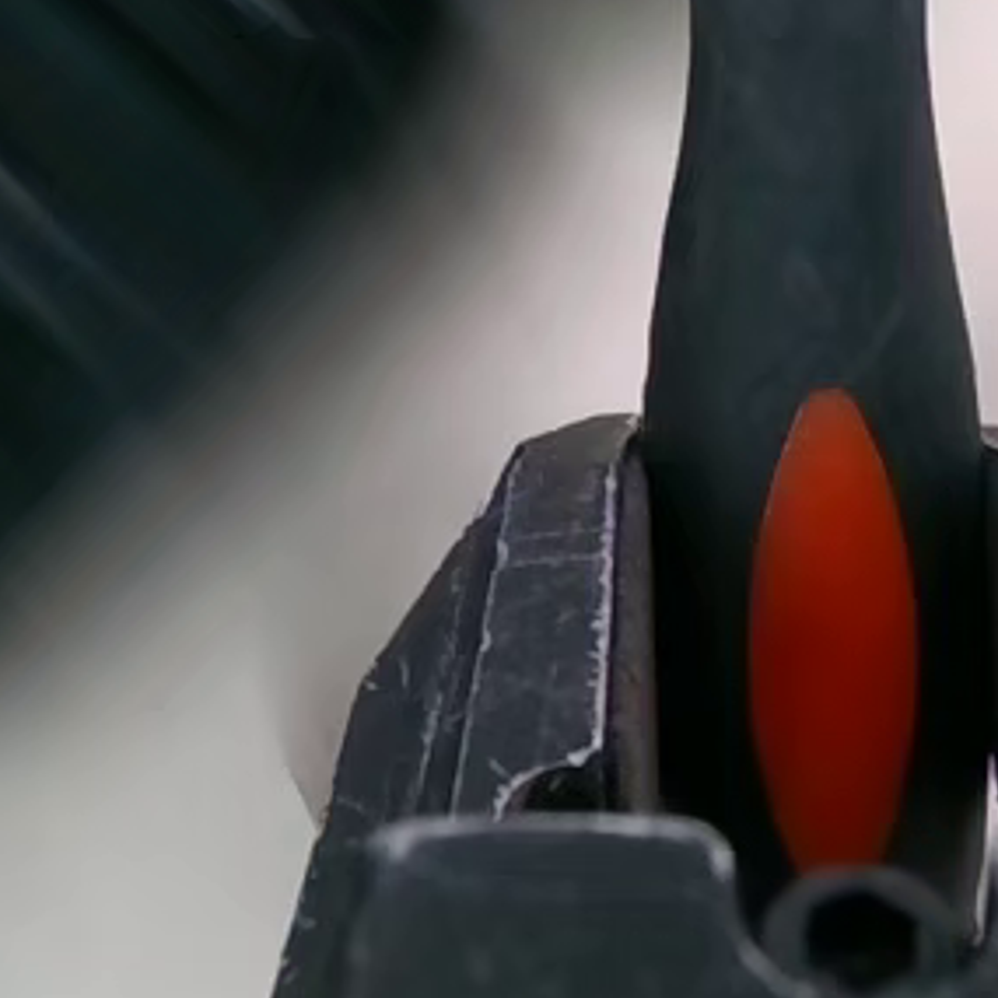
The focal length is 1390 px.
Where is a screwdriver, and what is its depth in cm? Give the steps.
Pixel: (807, 428)
Opposite edges: (663, 259), (950, 249)
Apparent size = sqrt((950 - 663)^2 + (259 - 249)^2) = 287 px
True size: about 1.9 cm
Distance from the camera = focal length * true size / apparent size = 1390 * 1.9 / 287 = 9.2 cm
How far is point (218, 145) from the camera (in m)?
0.188
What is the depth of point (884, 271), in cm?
8.7
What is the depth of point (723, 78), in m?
0.091
